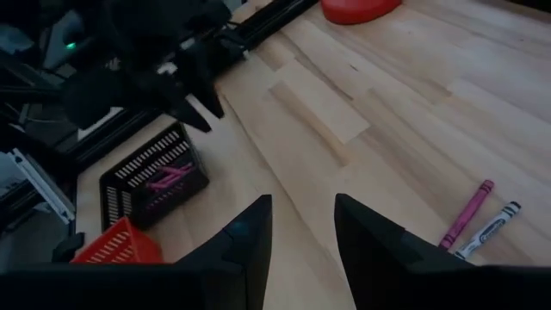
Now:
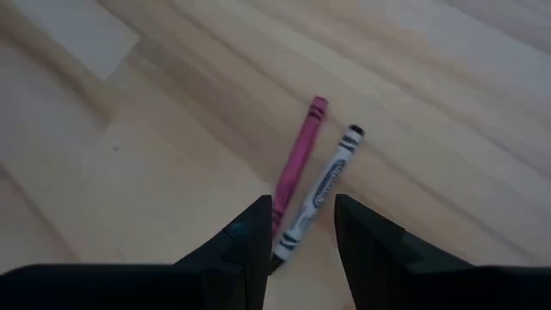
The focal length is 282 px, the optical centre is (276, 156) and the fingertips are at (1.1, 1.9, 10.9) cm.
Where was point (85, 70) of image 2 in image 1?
[333, 136]
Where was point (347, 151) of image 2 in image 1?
[507, 215]
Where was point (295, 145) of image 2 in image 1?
[468, 203]
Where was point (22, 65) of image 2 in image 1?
[296, 127]
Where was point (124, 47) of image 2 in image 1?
[359, 128]
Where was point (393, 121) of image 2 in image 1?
[546, 206]
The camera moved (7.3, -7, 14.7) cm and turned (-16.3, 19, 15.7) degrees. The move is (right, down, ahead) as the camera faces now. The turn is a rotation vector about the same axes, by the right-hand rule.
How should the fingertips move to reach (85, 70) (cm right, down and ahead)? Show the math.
Match in image 1: (333, 136)
Lens distortion: small
Corrected for the turn = (333, 136) rotated by (16.3, -19, -15.7) degrees = (220, 49)
Shift in x = 220 - 85 = 135 px
Pixels from centre = 220 - 276 = -56 px
Depth = (focal length · move right - pixels from centre · move ahead) / shift = (282 · 7.3 - (-56) · 14.7) / 135 = (2058.6 - (-823.2)) / 135 = 2881.8 / 135 = 21.3 cm
Right of the camera ≈ -14.6 cm
Down from the camera ≈ -6.6 cm
From the fingertips = (right, down, depth) - fingertips = (-14.6, -6.6, 21.3) - (1.1, 1.9, 10.9) = (-15.7, -8.5, 10.4) cm
Is that point where the fingertips would close? no
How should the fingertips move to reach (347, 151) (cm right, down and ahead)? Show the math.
Match in image 1: (507, 215)
Lens distortion: small
Corrected for the turn = (507, 215) rotated by (16.3, -19, -15.7) degrees = (378, 89)
Shift in y = 89 - 151 = -62 px
Pixels from centre = 89 - 156 = -67 px
Depth = (focal length · move down - pixels from centre · move ahead) / shift = (282 · (-7) - (-67) · 14.7) / (-62) = (-1974 - (-984.9)) / (-62) = -989.1 / (-62) = 16.0 cm
Right of the camera = (x - centre x) · depth / focal length = (347 - 276) · 16.0 / 282 = 4.0 cm
Down from the camera = (y - centre y) · depth / focal length = (151 - 156) · 16.0 / 282 = -0.3 cm
From the fingertips = (right, down, depth) - fingertips = (4.0, -0.3, 16.0) - (1.1, 1.9, 10.9) = (2.9, -2.2, 5.1) cm
Is that point where the fingertips would close? no
